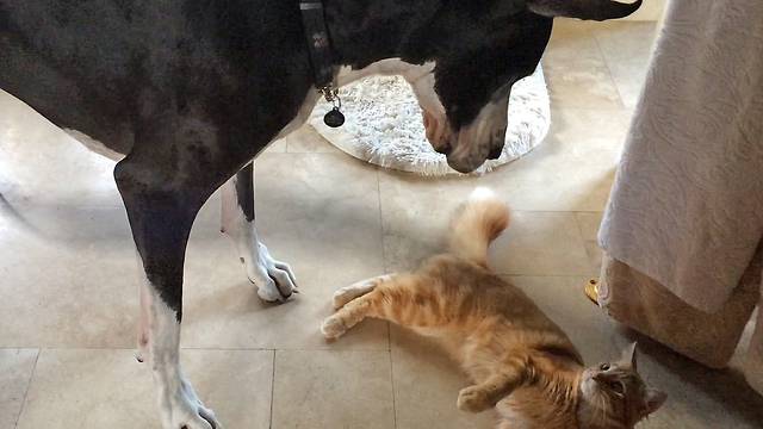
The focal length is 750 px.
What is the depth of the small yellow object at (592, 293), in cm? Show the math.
Opposite edges: (594, 278), (595, 304)
Actual size ≈ 5.9 cm
Size in pixels = √((595 - 594)² + (304 - 278)²) = 26 px
Depth = focal length · actual size / size in pixels = 750 · 5.9 / 26 = 170.2 cm
